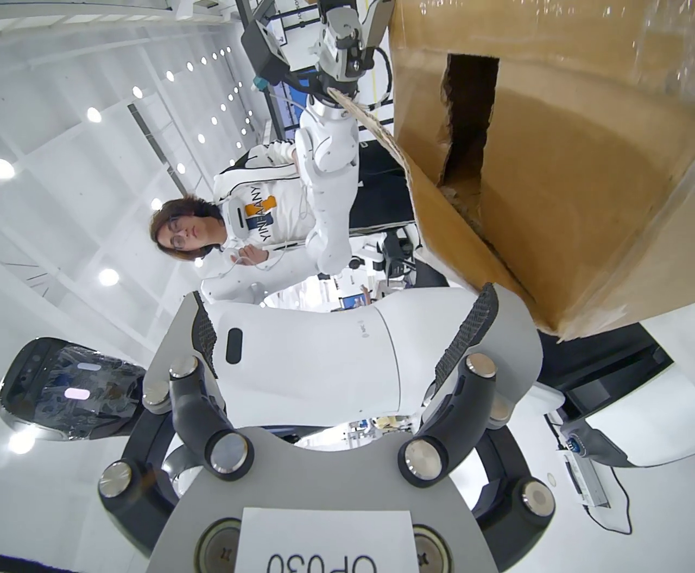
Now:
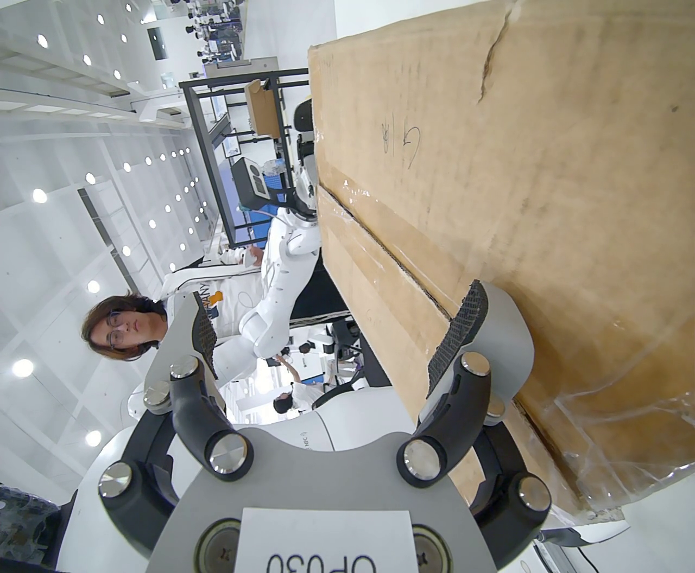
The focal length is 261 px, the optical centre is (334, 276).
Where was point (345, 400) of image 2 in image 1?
[405, 296]
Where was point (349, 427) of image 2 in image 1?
[410, 323]
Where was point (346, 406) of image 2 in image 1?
[406, 302]
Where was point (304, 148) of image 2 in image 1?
out of view
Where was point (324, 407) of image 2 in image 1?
[382, 304]
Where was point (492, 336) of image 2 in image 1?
moved
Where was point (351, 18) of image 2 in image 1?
out of view
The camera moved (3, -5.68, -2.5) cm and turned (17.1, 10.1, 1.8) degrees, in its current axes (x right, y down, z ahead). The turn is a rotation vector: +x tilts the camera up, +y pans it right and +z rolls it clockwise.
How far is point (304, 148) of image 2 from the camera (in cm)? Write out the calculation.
In image 1: out of view, so can't triangulate
Depth ≈ 36.4 cm
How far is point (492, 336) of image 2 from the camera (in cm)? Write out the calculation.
In image 1: it moved, so can't triangulate
Depth ≈ 8.4 cm
